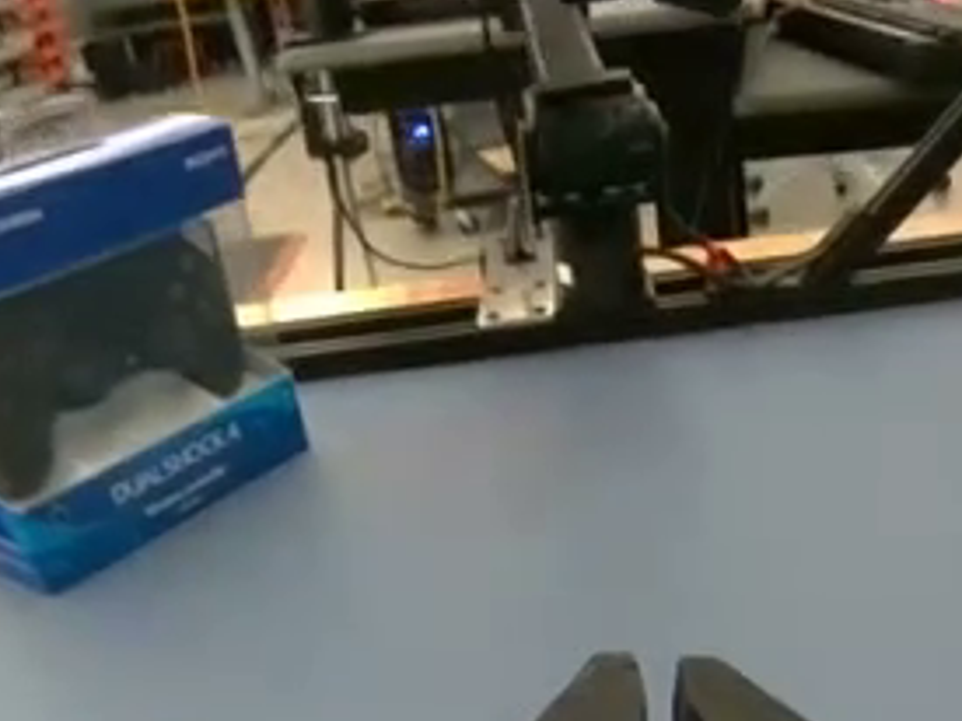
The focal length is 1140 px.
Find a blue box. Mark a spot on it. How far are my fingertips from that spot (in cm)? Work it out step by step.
Where the fingertips would meet: at (661, 706), depth ≈ 11.0 cm
Blue box: at (106, 404), depth ≈ 60.3 cm
Forward = object depth − fingertip depth = 60.3 − 11.0 = 49.3 cm
Right of the fingertips ≈ -25.0 cm
Down from the fingertips ≈ -7.4 cm
Total distance = √(forward² + right² + down²) = √(49.3² + (-25.0)² + (-7.4)²) = 55.8 cm
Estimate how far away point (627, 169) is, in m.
0.659
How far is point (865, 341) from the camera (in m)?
0.731
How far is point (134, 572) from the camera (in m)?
0.602
